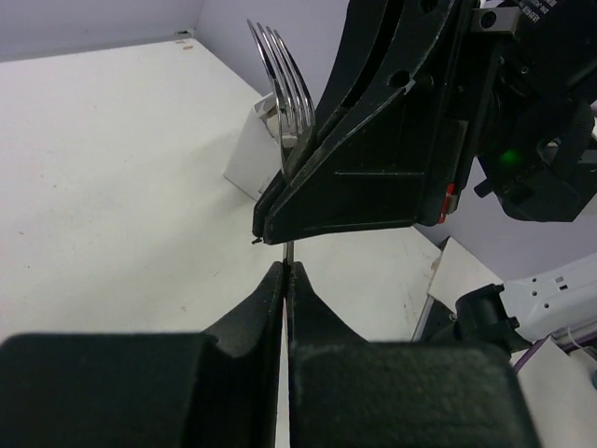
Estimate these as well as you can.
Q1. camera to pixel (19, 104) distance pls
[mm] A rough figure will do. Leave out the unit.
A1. 472

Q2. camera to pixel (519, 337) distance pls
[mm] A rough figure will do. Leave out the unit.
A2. 427

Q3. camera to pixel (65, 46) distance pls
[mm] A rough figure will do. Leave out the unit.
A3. 584

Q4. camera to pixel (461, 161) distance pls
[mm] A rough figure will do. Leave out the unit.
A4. 166

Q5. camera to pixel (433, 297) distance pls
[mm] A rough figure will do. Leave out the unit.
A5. 632

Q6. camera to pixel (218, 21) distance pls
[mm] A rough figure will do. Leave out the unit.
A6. 798

